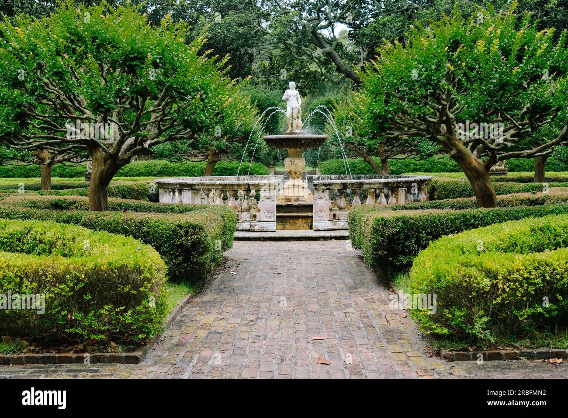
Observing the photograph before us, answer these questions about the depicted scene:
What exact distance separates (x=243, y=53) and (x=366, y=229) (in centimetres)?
2945

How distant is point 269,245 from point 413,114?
14.8ft

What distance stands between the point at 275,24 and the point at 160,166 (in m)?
12.4

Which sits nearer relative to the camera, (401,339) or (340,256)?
(401,339)

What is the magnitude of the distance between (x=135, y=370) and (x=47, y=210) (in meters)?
5.93

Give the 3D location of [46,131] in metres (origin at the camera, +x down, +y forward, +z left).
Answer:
(-1.83, 11.63, 5.62)

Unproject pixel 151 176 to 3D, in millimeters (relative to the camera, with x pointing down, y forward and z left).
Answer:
(-1938, 29281, 7895)

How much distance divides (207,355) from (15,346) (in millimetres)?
1874

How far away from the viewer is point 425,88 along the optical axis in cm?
903

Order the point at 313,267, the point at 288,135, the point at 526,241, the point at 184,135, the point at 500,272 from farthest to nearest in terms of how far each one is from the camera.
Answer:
the point at 288,135
the point at 184,135
the point at 313,267
the point at 526,241
the point at 500,272

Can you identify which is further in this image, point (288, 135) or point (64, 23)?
point (288, 135)

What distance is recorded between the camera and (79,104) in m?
9.59

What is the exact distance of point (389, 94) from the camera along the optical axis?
32.5 ft

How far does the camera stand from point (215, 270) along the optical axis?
9.00m

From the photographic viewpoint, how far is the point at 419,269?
5250 millimetres

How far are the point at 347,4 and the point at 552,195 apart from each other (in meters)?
26.6

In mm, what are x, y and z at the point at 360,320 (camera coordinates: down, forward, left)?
(1361, 5996, -935)

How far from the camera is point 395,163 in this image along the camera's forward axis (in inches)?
1176

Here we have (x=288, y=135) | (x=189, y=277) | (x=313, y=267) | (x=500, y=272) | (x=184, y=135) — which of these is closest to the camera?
(x=500, y=272)

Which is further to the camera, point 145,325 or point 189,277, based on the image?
point 189,277

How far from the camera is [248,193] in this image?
13492 millimetres

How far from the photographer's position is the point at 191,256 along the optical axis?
7332mm

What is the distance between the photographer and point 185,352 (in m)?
4.98
